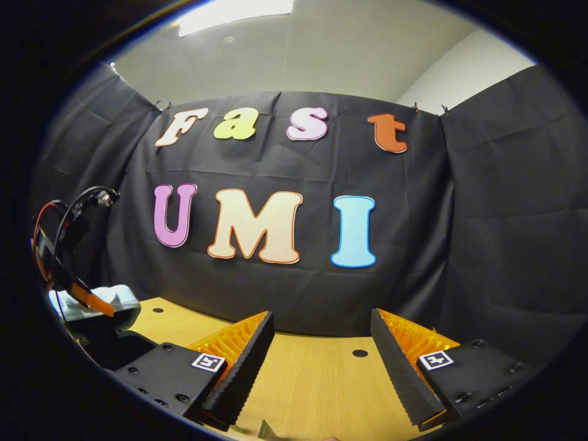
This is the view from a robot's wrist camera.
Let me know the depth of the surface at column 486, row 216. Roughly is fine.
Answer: 0.49 m.
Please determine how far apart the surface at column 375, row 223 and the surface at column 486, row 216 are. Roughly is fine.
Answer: 0.48 m.
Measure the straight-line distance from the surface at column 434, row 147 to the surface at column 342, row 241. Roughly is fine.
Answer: 0.75 m.
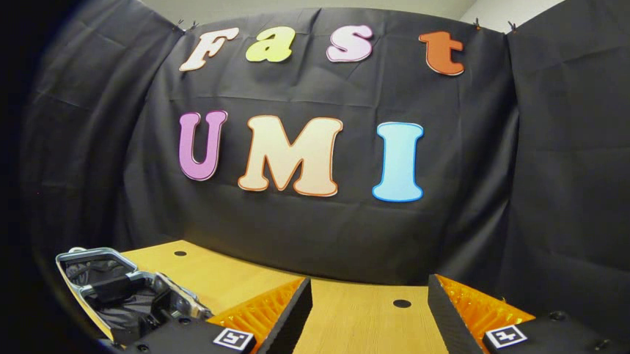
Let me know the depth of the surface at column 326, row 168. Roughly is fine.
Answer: 0.80 m.
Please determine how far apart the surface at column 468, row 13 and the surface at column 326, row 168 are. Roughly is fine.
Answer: 2.43 m.
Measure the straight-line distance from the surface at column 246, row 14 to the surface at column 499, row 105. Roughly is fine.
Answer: 1.43 m.
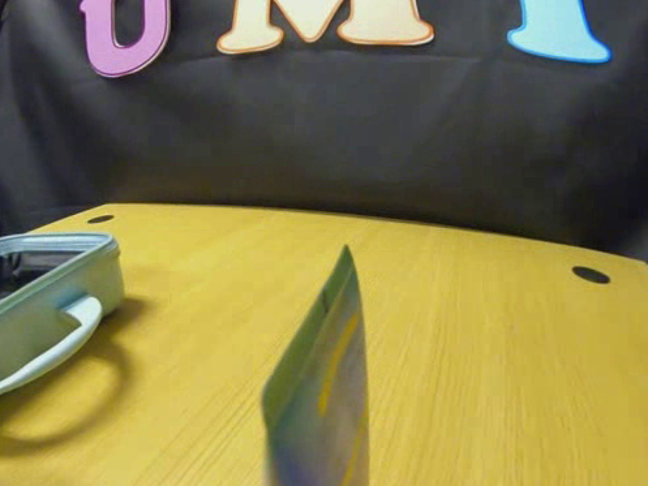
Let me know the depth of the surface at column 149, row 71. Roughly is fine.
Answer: 0.71 m.
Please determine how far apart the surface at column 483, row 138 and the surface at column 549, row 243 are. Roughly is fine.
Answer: 0.22 m.
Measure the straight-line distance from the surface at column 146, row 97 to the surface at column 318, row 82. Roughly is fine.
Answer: 0.33 m.
